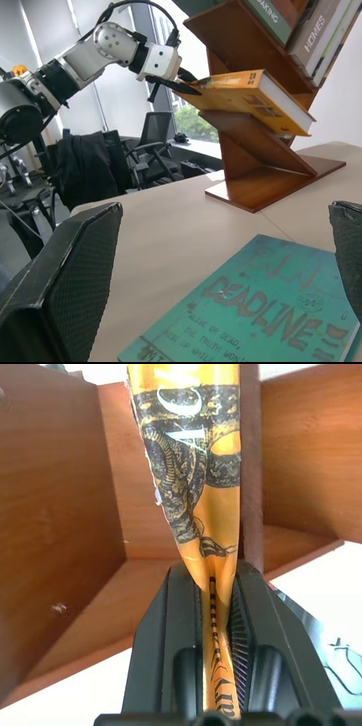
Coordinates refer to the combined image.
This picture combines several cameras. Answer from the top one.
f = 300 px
**What's the distance to the book at 255,91 from the camera position?
(A) 42.1 cm (B) 20.2 cm**
A

**distance camera the spot at pixel 216,117
(A) 39.3 cm (B) 57.7 cm**
B

**What is the distance between the book at 255,91 and the spot at pixel 249,347, measured point to point?
(A) 32.5 cm (B) 21.1 cm**
A

**Tell me how far into the scene the spot at pixel 230,79 sits, measured from the camera.
(A) 45.1 cm (B) 22.0 cm (C) 189.1 cm (D) 92.4 cm**
A

**Figure out whether the spot at pixel 334,28 or the spot at pixel 218,85 is nearer the camera.
(A) the spot at pixel 218,85 (B) the spot at pixel 334,28**
A

**What's the distance to the spot at pixel 343,321 from the camera position?
(A) 42.8 cm (B) 25.5 cm**
B

